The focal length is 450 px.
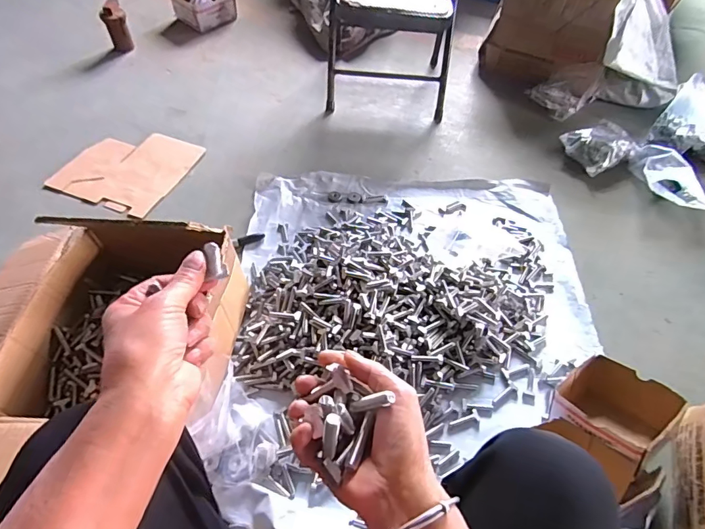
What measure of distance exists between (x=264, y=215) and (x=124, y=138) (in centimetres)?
46.6

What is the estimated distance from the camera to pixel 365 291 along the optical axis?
2.619 ft

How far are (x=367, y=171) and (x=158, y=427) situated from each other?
943 mm

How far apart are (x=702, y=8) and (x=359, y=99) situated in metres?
1.508

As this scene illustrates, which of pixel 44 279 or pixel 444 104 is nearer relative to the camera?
pixel 44 279

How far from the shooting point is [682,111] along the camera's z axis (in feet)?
3.600

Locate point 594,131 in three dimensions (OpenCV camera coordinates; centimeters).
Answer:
(63.2, -34.4, 114.2)

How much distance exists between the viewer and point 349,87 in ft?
4.498

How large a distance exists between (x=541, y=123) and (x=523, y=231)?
1.576ft

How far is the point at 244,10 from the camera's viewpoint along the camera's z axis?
1622mm

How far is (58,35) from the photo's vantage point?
4.887ft

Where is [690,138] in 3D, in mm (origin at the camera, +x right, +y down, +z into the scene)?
(871, -323, 1114)

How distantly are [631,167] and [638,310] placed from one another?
44.9 cm

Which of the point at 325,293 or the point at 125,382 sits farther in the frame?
the point at 325,293

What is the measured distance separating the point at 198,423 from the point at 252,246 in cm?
42.6

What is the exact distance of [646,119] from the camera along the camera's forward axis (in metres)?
1.330

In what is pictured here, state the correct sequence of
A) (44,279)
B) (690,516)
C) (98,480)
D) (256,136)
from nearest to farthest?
(98,480) → (690,516) → (44,279) → (256,136)

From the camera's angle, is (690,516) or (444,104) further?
(444,104)

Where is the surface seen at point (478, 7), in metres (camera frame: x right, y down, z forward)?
(0.471, -0.947, 1.677)

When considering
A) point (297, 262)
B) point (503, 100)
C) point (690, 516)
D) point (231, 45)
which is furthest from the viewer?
point (231, 45)

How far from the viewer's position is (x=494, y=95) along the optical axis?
1379 millimetres

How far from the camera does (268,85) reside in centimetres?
135.5

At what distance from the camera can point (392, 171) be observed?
1141mm
